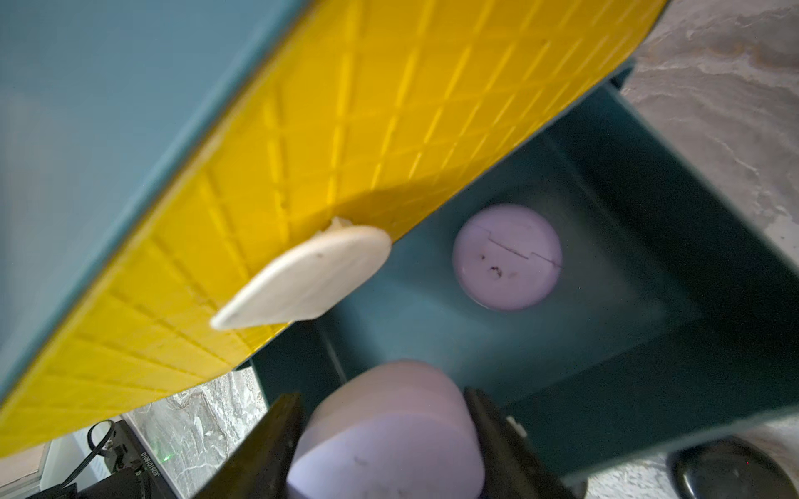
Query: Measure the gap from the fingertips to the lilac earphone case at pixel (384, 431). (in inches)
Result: 1.3 in
